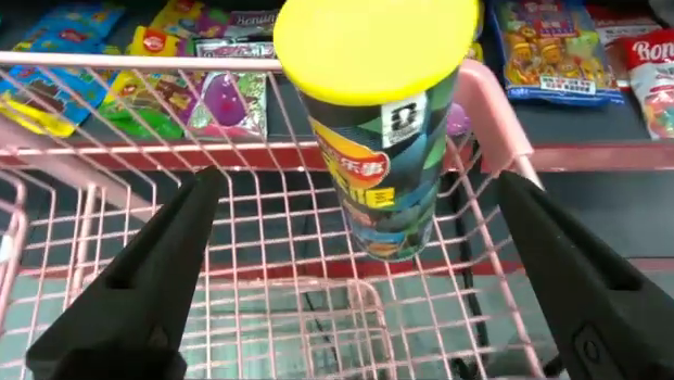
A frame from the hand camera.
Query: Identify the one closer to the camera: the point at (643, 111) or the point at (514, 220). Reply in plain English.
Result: Between the point at (514, 220) and the point at (643, 111), the nearer to the camera turns out to be the point at (514, 220).
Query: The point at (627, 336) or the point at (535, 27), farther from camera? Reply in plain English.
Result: For the point at (627, 336) versus the point at (535, 27), the deeper object is the point at (535, 27).
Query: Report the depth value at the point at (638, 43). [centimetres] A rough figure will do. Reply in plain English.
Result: In camera coordinates, the point at (638, 43) has a depth of 50 cm.
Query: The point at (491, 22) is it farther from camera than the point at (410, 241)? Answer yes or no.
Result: yes
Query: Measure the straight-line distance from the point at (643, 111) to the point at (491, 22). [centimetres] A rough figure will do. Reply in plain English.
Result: From the point at (643, 111) to the point at (491, 22) it is 24 cm.
